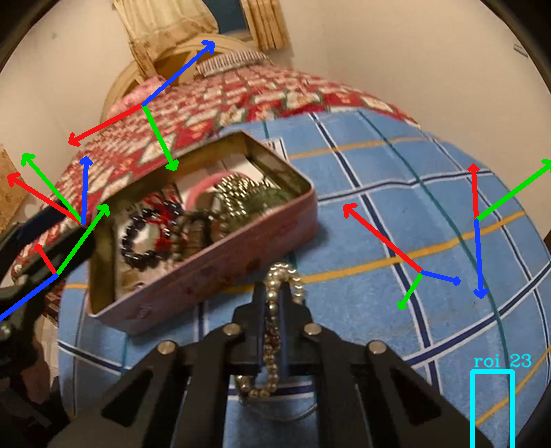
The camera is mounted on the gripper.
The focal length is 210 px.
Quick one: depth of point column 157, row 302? I'd say 12.7 cm.
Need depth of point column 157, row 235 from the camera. 19.9 cm.
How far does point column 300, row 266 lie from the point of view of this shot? About 15.7 cm.
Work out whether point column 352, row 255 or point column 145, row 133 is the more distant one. Point column 145, row 133 lies farther out.
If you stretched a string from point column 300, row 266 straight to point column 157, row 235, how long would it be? That's roughly 14.9 cm.
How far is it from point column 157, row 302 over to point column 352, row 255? Best guess: 14.6 cm.
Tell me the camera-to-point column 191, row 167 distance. The camera is 23.0 cm from point column 191, row 167.
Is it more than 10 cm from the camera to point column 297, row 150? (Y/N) Y
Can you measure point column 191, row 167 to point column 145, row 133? approx 50.2 cm
